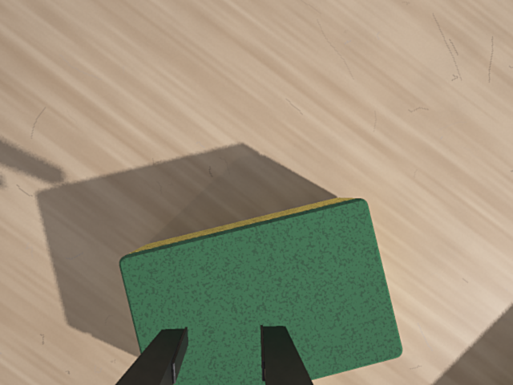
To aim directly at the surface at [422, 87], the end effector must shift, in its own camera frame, up.
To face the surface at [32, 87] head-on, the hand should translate four inches left and three inches up.
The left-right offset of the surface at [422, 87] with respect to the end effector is three inches right.
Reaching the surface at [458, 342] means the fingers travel four inches right, one inch down and two inches forward.
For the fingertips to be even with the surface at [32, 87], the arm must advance three inches.
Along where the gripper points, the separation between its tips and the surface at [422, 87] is three inches.
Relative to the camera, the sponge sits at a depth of five inches.
